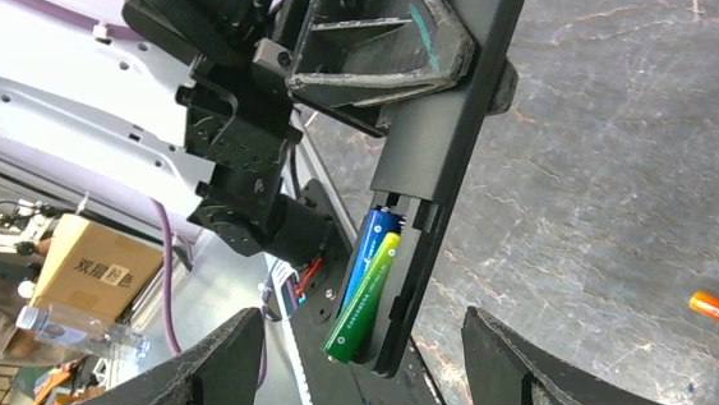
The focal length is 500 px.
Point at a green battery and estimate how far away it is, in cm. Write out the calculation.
Location: (354, 321)
Opposite edges: (333, 358), (395, 250)
Span in pixels = √((395 - 333)² + (358 - 250)²) = 125 px
True span ≈ 3.8 cm
Distance from the camera = focal length · true span / span in pixels = 500 · 3.8 / 125 = 15.2 cm
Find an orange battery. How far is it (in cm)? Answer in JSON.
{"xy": [706, 304], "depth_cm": 24.4}
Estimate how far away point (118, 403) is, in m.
0.08
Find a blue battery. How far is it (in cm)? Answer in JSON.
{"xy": [379, 224], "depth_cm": 16.3}
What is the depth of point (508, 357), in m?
0.10
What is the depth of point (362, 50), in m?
0.19
